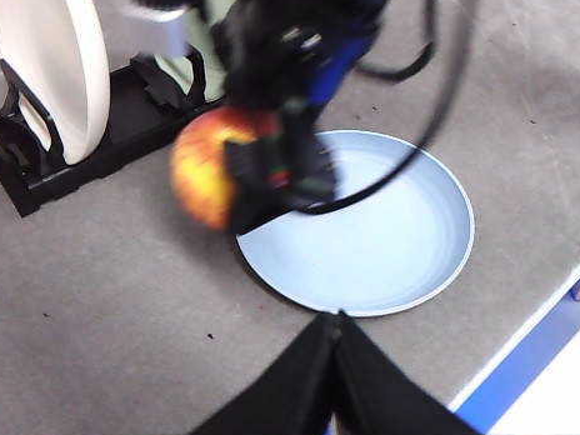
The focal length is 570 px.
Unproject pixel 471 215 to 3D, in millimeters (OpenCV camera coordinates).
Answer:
(150, -2, 460)

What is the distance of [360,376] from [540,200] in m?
0.459

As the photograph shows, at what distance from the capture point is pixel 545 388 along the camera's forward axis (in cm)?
39.9

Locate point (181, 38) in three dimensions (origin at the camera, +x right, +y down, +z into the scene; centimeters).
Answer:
(-5.4, -9.0, 29.1)

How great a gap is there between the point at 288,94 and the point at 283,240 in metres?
0.184

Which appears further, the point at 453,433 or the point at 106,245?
the point at 106,245

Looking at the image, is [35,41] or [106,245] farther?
[35,41]

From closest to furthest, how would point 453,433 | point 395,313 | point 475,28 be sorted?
1. point 453,433
2. point 395,313
3. point 475,28

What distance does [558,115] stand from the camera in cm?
57.0

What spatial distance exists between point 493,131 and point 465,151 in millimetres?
43

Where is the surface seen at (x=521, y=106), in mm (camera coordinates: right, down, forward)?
(243, -116, 580)

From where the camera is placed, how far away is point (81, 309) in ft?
1.444

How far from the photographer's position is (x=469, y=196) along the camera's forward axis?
50.4 centimetres

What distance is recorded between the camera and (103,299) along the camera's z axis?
0.445 m

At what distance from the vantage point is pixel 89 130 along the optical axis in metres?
0.446

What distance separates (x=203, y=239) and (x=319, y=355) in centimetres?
38.3

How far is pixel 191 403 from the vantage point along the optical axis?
0.392m

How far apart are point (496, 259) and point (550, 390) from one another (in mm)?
110

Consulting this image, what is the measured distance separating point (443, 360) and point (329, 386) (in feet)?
1.050

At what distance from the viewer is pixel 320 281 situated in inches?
17.44

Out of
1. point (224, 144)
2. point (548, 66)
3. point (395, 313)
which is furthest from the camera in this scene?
point (548, 66)

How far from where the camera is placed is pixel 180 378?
0.404 meters

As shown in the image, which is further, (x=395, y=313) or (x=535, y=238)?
(x=535, y=238)
